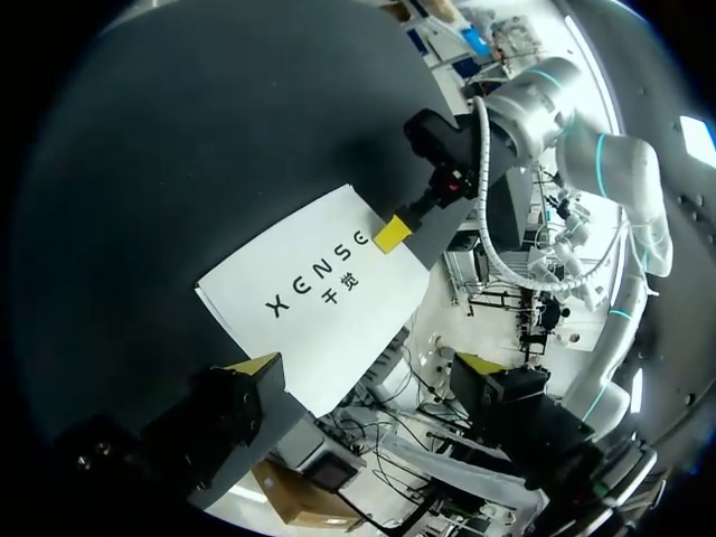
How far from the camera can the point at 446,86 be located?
2.09m

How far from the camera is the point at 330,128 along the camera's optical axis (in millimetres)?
278

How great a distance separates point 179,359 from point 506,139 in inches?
16.55

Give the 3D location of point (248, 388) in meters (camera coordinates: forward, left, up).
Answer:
(0.069, 0.042, -0.040)

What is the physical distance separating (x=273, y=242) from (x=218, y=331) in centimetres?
11.3

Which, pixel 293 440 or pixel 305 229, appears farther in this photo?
pixel 293 440

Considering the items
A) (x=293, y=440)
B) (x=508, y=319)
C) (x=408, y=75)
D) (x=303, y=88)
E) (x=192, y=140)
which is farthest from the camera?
(x=508, y=319)

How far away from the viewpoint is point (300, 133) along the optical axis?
25.0 centimetres

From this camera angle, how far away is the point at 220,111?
0.18 m

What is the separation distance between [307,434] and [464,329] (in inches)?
76.59

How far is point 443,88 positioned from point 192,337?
3114 mm

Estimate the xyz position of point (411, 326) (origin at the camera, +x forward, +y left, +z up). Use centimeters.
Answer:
(165.2, -30.8, -35.5)

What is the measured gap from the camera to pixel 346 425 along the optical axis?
104.9 centimetres

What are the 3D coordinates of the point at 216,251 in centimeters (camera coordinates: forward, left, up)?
(19.9, 15.1, 2.5)

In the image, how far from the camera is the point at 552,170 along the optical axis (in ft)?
9.14

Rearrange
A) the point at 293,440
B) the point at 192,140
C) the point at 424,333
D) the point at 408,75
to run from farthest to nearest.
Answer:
the point at 424,333 → the point at 293,440 → the point at 408,75 → the point at 192,140

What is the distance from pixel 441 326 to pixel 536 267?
96.2 centimetres

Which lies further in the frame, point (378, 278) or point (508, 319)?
point (508, 319)

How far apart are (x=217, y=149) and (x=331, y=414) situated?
3.876 ft

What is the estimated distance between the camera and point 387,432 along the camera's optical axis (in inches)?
36.42

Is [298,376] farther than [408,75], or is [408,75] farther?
[408,75]

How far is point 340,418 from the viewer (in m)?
1.06

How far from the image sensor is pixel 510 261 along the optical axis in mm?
1726
